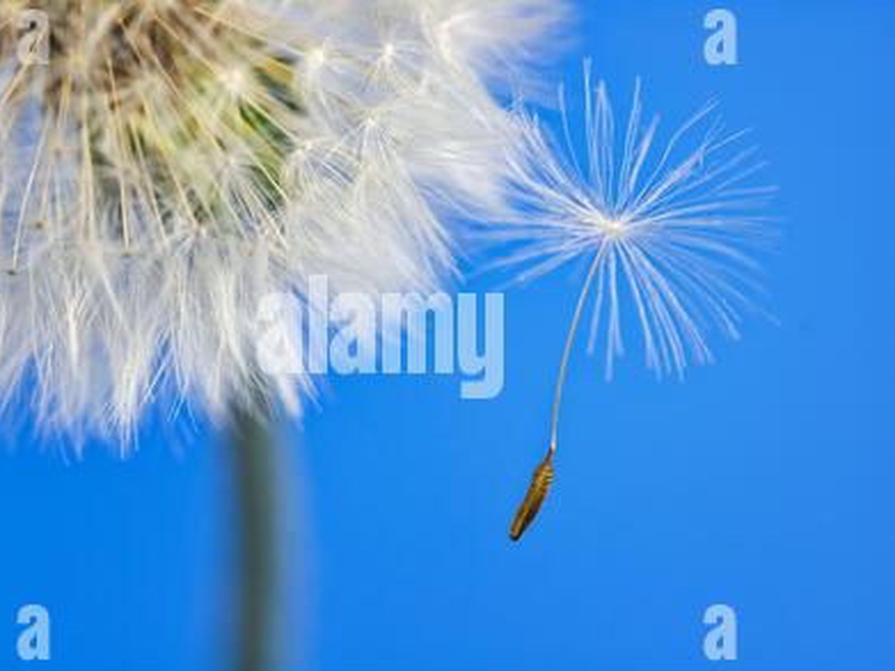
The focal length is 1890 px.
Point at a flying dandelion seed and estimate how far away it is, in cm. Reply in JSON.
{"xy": [637, 239], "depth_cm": 6.8}
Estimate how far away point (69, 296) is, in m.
0.07
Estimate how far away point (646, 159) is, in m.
0.07
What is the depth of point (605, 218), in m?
0.07
